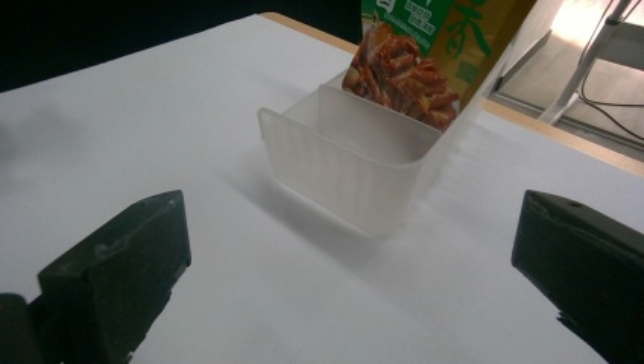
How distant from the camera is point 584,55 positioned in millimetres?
1392

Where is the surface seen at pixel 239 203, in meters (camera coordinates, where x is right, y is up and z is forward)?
(-0.074, -0.020, 0.298)

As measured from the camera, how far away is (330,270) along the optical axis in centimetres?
25.2

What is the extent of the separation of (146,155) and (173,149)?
2.8 cm

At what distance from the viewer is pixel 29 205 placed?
29.7cm

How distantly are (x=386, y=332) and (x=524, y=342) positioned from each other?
0.09m

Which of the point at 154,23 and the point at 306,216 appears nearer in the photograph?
the point at 306,216

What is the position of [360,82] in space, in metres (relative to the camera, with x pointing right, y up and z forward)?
(0.044, 0.112, 0.372)

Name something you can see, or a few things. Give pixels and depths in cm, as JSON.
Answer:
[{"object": "bin", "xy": [357, 161], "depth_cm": 21.8}]

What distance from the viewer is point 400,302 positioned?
0.23 metres

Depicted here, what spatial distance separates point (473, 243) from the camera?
0.27m

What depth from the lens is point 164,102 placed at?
41.0 centimetres

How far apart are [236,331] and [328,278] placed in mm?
74

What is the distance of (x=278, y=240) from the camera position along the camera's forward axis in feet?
0.89

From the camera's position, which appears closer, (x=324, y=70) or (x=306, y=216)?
(x=306, y=216)

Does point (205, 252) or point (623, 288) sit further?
point (205, 252)

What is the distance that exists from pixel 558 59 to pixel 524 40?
455 millimetres

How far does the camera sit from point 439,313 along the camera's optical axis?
0.23 m
